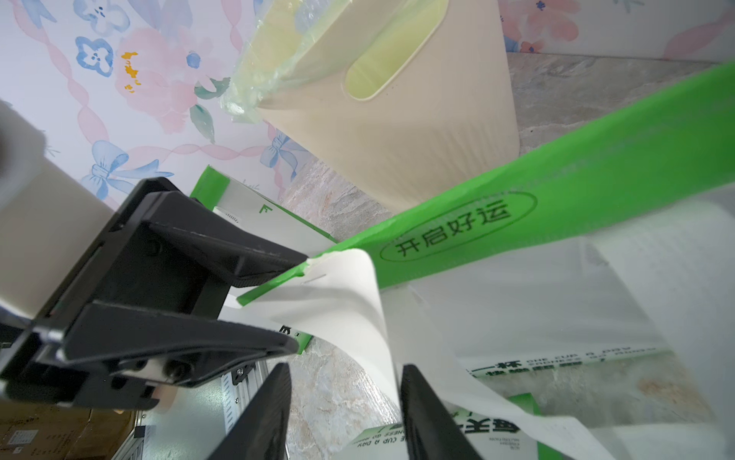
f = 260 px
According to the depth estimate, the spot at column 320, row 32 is sixteen centimetres from the camera.
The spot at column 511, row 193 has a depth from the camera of seven centimetres.
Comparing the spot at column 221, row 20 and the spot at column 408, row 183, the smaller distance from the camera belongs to the spot at column 408, row 183.
